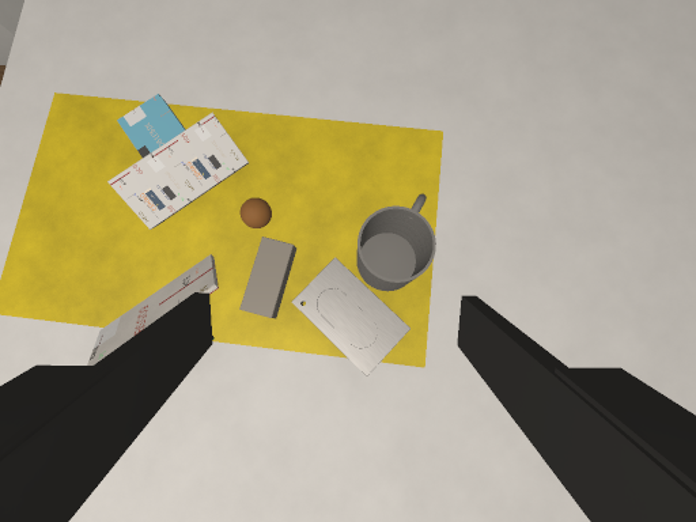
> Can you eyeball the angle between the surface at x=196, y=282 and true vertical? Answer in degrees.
42 deg
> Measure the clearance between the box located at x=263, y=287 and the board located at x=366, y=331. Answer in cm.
1.6 cm
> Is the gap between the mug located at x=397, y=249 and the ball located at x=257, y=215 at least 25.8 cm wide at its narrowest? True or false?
false
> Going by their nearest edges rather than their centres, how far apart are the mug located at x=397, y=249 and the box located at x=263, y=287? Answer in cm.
8.0 cm
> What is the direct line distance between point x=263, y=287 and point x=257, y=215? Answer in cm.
9.0 cm
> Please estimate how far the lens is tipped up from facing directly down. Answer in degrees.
10 deg
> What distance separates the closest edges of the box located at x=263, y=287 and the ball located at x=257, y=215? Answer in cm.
1.5 cm
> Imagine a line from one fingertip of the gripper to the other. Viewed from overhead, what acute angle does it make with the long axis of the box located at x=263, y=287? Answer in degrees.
76 deg
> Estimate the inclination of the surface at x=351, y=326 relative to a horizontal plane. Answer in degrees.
0 deg
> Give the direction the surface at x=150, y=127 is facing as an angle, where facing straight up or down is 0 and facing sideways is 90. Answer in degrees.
0 deg
